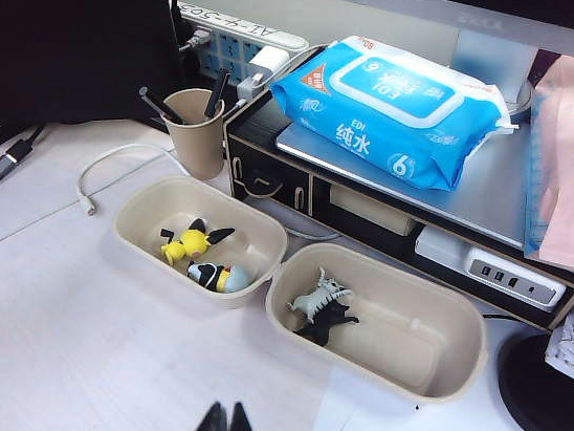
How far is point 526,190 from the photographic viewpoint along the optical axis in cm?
42.6

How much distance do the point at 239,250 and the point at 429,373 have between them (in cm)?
23.3

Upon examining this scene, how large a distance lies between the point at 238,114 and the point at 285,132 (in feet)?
0.186

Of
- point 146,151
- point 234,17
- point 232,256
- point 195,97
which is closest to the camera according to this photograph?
point 232,256

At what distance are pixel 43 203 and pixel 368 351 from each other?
42.9 cm

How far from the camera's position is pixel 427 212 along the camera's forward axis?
41.8 cm

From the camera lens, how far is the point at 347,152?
460 mm

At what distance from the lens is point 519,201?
417 millimetres

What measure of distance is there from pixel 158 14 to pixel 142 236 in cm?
24.3

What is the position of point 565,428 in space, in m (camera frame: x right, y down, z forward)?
(0.224, 0.172, 0.387)

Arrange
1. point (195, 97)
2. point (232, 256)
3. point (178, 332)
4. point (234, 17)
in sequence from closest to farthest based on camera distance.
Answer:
point (178, 332) → point (232, 256) → point (195, 97) → point (234, 17)

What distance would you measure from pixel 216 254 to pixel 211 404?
0.168m

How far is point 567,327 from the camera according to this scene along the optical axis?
1.282 ft

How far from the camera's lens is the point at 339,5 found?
0.615 m

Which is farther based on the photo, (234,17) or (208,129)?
(234,17)

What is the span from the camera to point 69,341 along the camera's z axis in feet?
1.503

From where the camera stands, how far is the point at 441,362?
0.440m

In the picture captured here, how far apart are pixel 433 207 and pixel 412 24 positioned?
0.268 m

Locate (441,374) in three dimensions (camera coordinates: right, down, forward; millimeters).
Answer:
(137, 142, 426)

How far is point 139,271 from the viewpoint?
51.6 centimetres

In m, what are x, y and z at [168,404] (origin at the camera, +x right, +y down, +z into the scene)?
(-0.105, 0.166, 0.415)

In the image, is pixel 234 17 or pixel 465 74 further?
pixel 234 17

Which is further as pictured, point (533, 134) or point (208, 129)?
point (208, 129)
